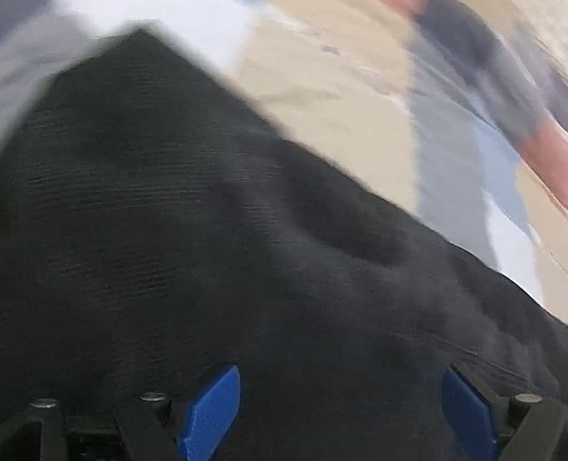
what is distance of the patchwork bedspread located at (344, 108) to the camera
Answer in centimeters. -> 52.8 centimetres.
depth from camera for pixel (382, 293)
Answer in centimeters. -> 28.2 centimetres.
Of pixel (499, 29) and pixel (184, 76), which one is farther from the camera? -> Pixel (499, 29).
Compute the depth of pixel (164, 246) in camera coordinates. Answer in centimeters. -> 21.3 centimetres.
which of pixel (483, 155) and pixel (191, 18) does the camera see from farther away -> Pixel (483, 155).
What's the camera's distance to pixel (287, 90) in centimeters? -> 47.5 centimetres.
Could you work out the distance between pixel (382, 293) and the patchwork bedspread located at (344, 108) in centimeters? -> 29.8 centimetres.
